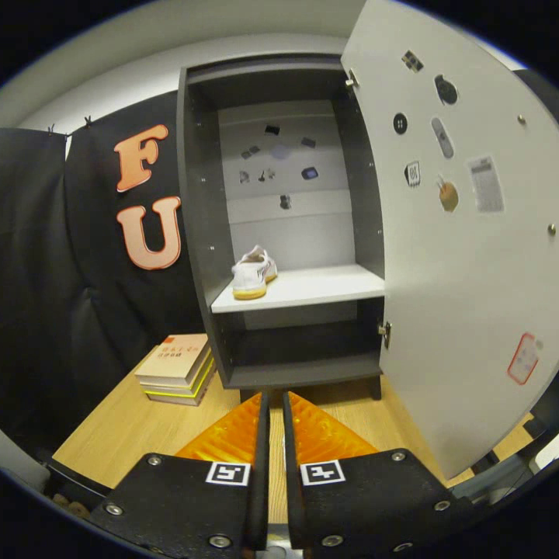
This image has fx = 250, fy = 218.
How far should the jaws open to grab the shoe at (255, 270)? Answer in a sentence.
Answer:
The width of the shoe at (255, 270) is 3.1 inches.
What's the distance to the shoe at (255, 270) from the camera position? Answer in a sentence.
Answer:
The shoe at (255, 270) sits 18.8 inches from the camera.
